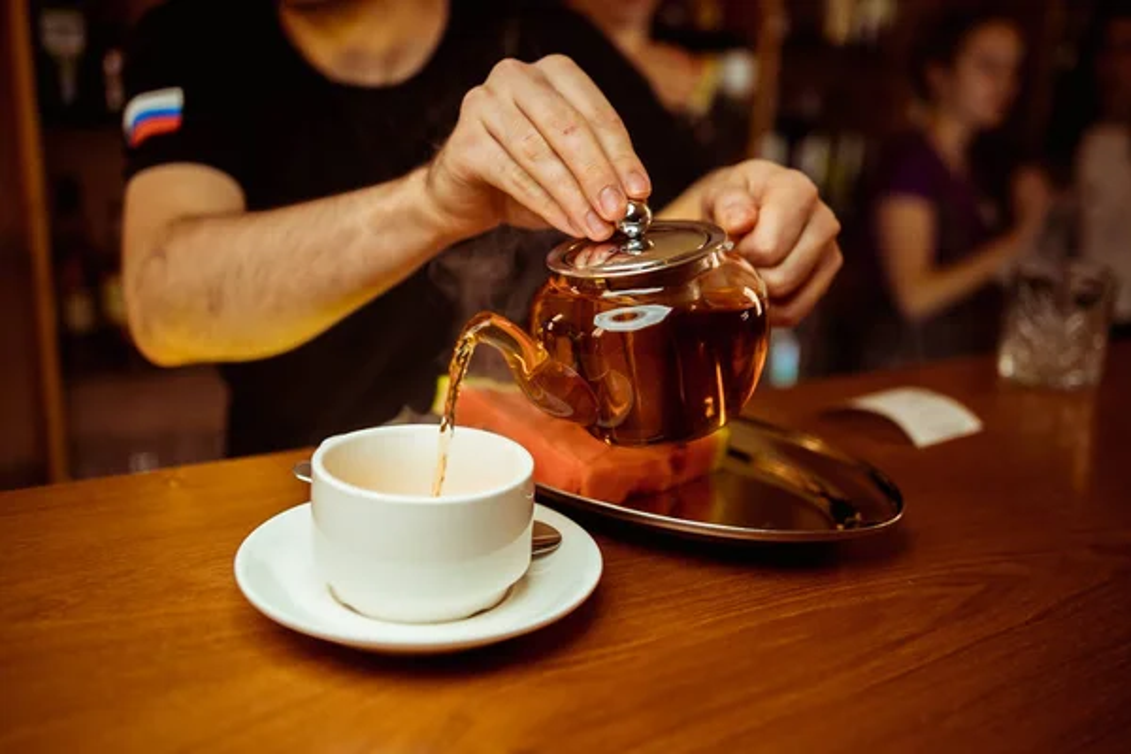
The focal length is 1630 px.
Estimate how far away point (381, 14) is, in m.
1.202
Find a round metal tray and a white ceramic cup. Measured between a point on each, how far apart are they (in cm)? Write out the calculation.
Round metal tray: at (764, 494), depth: about 85.6 cm
White ceramic cup: at (419, 526), depth: about 66.3 cm
Offset across the image: about 16.4 cm
Depth offset = 85.6 - 66.3 = 19.3 cm
Straight-line distance = sqrt(offset across the image^2 + depth offset^2) = sqrt(16.4^2 + 19.3^2) = 25.3 cm
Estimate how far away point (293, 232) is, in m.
1.063
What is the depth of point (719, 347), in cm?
75.8
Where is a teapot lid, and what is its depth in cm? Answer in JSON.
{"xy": [638, 247], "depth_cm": 75.8}
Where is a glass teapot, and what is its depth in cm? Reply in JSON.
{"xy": [638, 334], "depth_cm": 73.7}
